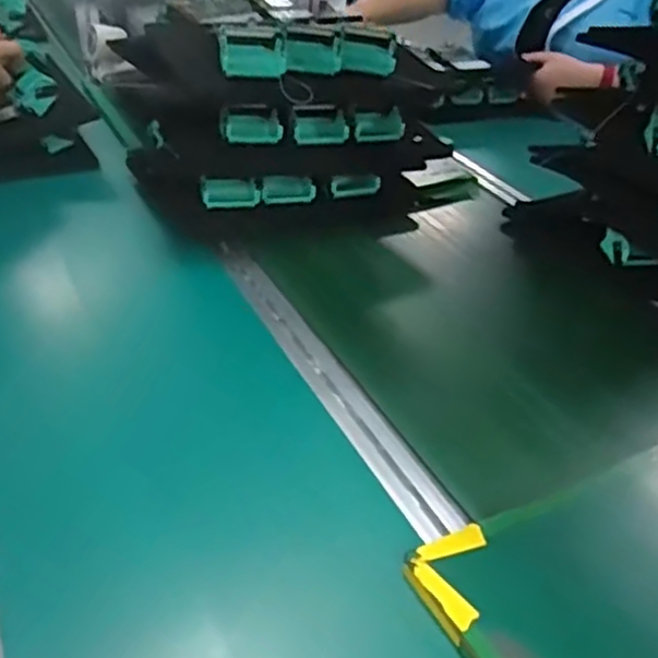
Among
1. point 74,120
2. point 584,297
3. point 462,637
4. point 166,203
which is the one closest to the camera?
point 462,637

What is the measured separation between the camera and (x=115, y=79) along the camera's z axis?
136.8 cm

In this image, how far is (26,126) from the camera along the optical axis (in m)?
1.073

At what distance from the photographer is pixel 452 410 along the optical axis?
29.41 inches

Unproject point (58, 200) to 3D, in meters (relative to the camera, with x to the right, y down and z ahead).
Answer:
(-0.384, -0.183, 1.011)

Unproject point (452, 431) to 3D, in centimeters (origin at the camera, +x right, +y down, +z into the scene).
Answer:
(12.3, 10.2, 70.8)

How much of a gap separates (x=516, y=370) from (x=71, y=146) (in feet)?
2.440

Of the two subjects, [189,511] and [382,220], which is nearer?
[189,511]

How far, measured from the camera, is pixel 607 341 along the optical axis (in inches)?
33.03

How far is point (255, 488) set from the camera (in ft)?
2.339

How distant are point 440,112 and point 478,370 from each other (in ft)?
2.389

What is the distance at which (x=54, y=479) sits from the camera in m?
0.635

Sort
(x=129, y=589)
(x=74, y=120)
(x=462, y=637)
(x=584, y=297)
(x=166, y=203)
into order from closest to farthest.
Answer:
(x=462, y=637)
(x=129, y=589)
(x=584, y=297)
(x=166, y=203)
(x=74, y=120)

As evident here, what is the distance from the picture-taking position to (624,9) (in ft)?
4.460

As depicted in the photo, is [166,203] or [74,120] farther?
[74,120]

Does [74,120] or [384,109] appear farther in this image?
[74,120]

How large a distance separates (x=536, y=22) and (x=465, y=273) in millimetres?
744

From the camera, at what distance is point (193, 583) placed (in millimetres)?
691

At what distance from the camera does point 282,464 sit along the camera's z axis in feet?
2.365

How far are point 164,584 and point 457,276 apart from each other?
52.8cm

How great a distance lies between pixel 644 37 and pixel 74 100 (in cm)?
79.1

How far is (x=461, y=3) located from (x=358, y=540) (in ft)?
4.214

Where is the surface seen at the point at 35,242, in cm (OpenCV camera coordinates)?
(-38.2, -11.2, 92.5)
